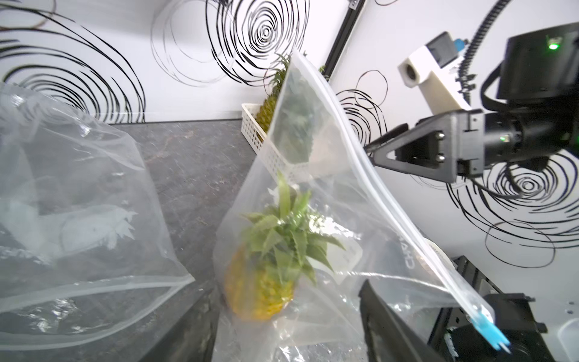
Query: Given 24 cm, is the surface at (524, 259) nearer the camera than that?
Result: No
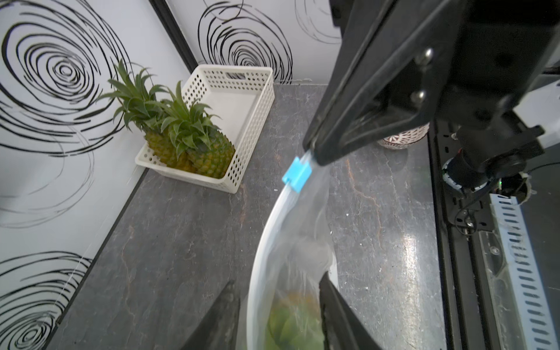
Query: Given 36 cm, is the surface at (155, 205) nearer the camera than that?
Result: No
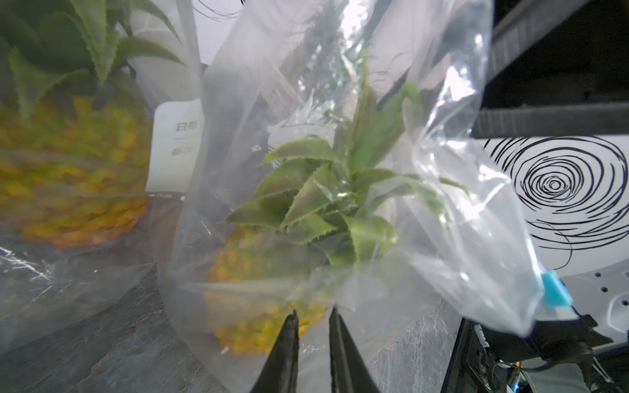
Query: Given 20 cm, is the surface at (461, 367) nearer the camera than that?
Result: No
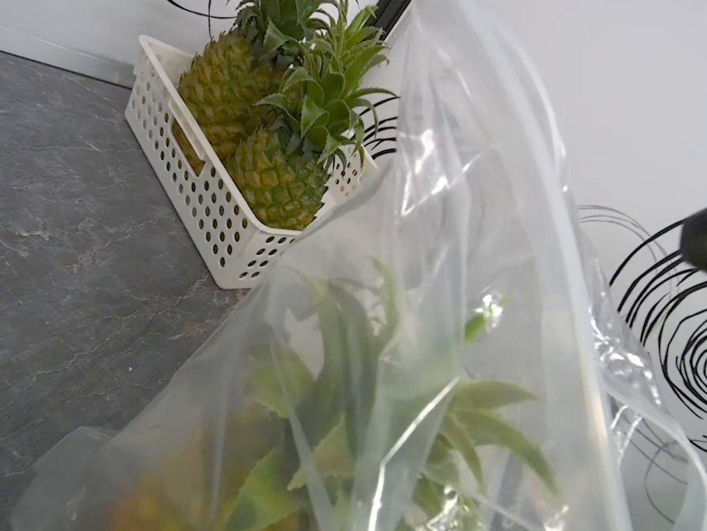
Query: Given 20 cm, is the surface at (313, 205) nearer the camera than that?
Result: No
